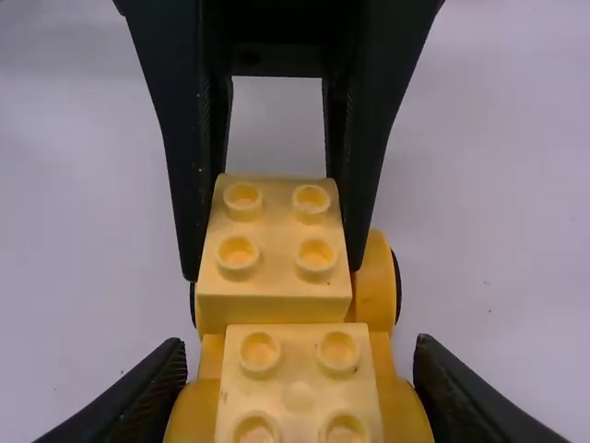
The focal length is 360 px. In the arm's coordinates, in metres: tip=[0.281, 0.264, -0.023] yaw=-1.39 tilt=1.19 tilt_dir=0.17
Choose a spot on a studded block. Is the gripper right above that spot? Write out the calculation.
Studded block: pixel (298, 369)
Going straight down, the gripper lands at: (298, 358)
Offset right in the picture ≈ -0.001 m
Offset up in the picture ≈ -0.011 m
Picture right, in the arm's axes = (cos(yaw), sin(yaw)) = (cos(-1.39), sin(-1.39)) = (0.180, -0.984)
Picture up, in the arm's axes = (-sin(yaw), cos(yaw)) = (0.984, 0.180)
Move = offset right × picture right + offset up × picture up = -0.001 × (0.180, -0.984) + (-0.011) × (0.984, 0.180) = (-0.011, -0.001) m
Target = tip + move = (0.281, 0.264) + (-0.011, -0.001) = (0.270, 0.263) m
Length of the move = √((-0.011)² + (-0.001)²) = 0.011 m
Lined up (within 0.02 m)? 0.011 < 0.02, so yes
